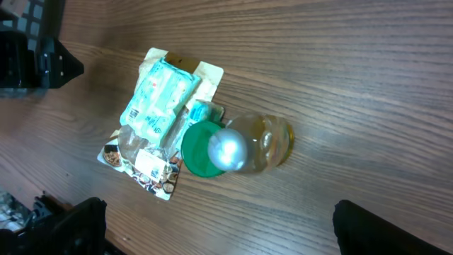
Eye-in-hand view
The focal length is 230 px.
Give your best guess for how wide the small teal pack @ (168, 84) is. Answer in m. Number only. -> 0.074
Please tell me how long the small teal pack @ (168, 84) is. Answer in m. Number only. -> 0.120
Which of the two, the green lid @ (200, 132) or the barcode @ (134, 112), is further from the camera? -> barcode
